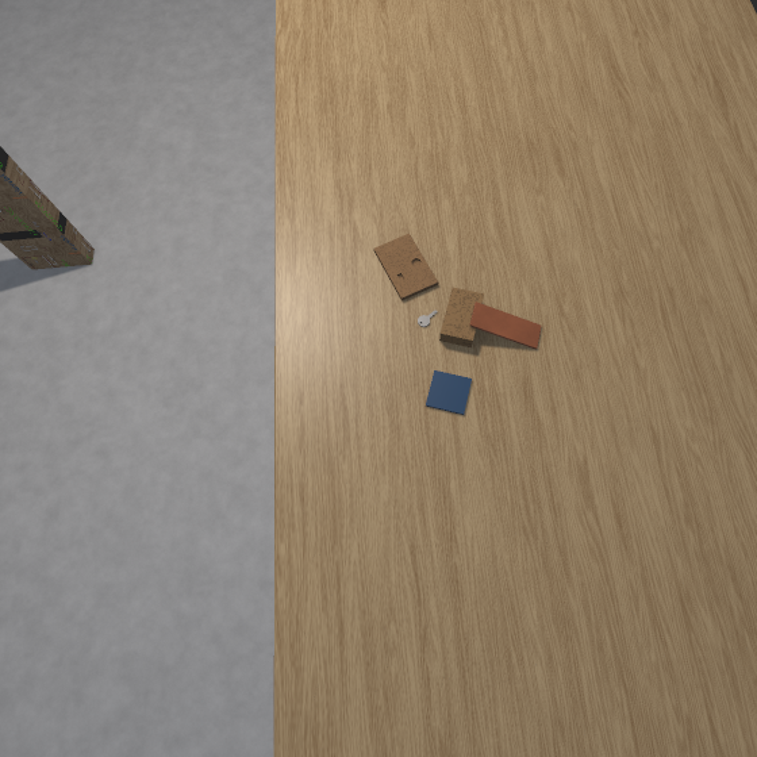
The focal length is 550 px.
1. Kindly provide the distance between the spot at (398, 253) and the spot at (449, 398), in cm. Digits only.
26.8
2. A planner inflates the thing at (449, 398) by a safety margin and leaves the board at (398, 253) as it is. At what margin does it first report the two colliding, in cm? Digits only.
13.4
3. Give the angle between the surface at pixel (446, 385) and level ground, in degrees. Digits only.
0
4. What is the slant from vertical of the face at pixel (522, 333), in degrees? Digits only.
75
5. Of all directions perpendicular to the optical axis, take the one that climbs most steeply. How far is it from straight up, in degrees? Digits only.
68
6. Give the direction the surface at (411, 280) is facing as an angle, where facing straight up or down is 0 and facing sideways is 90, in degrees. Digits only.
1
